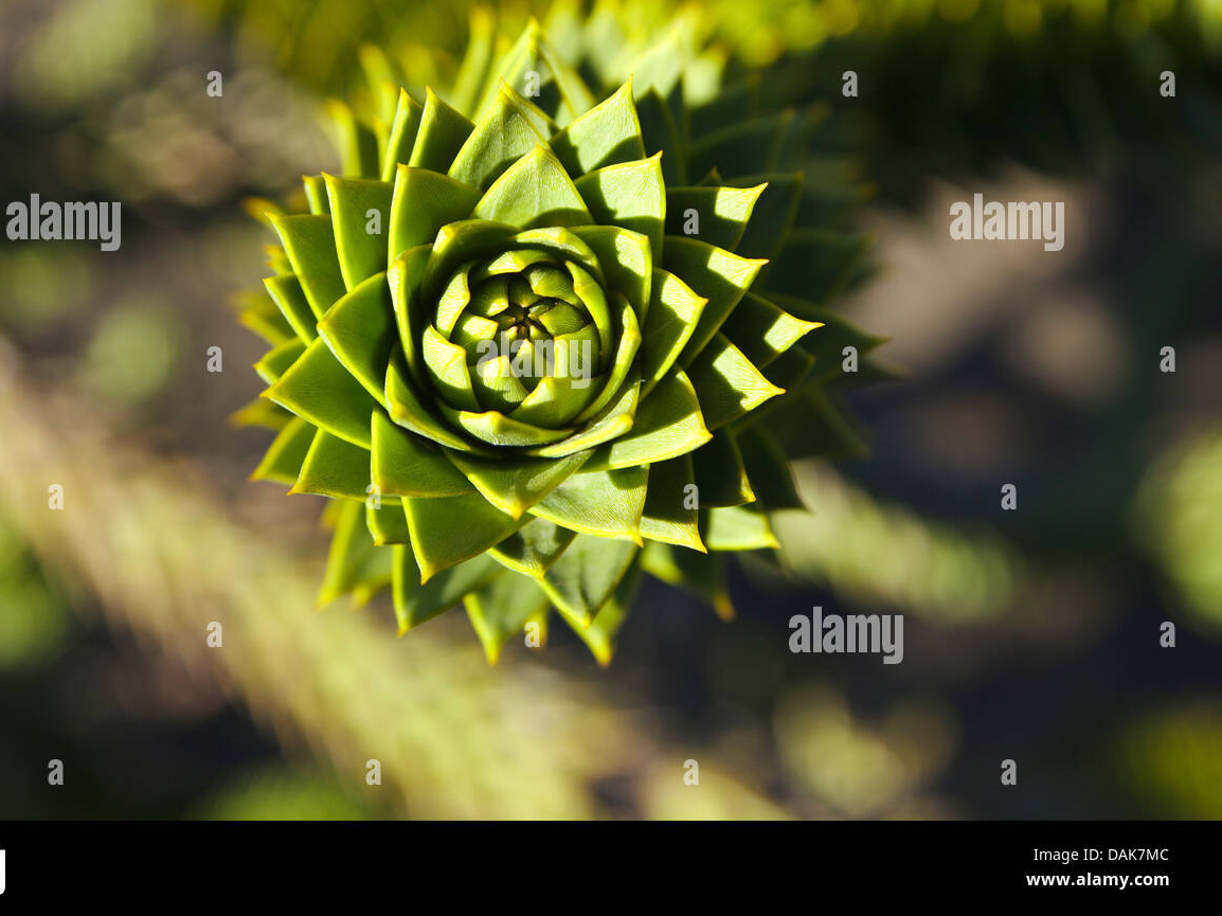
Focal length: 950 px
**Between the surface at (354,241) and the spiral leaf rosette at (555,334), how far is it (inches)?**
Roughly 1.0 inches.

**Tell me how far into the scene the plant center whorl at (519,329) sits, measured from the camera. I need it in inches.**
Roughly 4.5 inches.

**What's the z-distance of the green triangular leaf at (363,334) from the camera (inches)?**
Roughly 4.4 inches.

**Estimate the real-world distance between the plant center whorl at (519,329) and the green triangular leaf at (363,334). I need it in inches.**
Roughly 0.7 inches.

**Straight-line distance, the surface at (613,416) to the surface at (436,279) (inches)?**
Roughly 1.1 inches.

